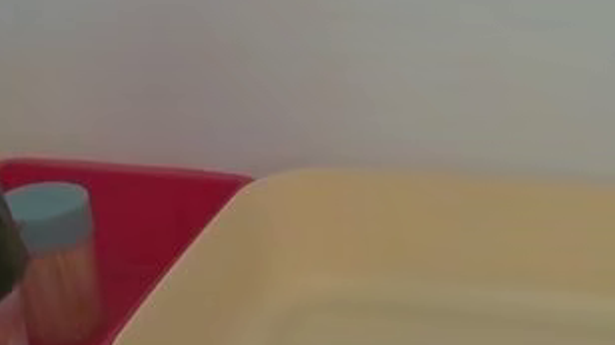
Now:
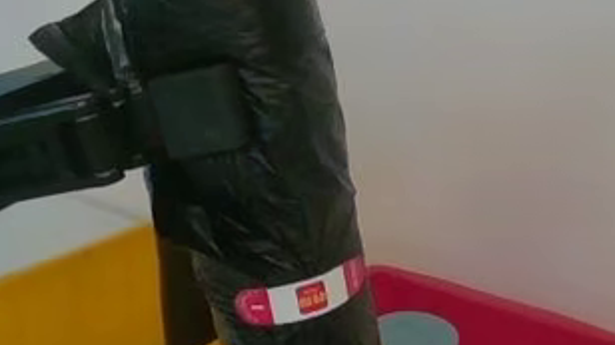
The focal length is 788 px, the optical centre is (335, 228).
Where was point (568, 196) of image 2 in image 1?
[180, 63]
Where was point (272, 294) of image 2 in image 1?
out of view
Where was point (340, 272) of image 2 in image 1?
out of view
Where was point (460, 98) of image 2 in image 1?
out of view
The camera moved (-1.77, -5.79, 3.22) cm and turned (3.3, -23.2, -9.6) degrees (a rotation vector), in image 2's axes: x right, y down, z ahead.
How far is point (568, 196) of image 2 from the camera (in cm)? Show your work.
In image 1: (180, 63)
Lens distortion: small
Corrected for the turn = (180, 63) rotated by (-3.3, 23.2, 9.6) degrees = (528, 112)
Parallax in y = 112 − 196 = -84 px
Pixels from centre = 112 − 228 = -116 px
Depth = (focal length × move down − pixels from centre × move ahead) ÷ parallax = (788 × (-5.79) − (-116) × 3.22) ÷ (-84) = (-4562.52 − (-373.52)) ÷ (-84) = -4189 ÷ (-84) = 49.9 cm
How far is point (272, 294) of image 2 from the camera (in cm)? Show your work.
In image 1: out of view, so can't triangulate
Depth by eye ≈ 19.7 cm
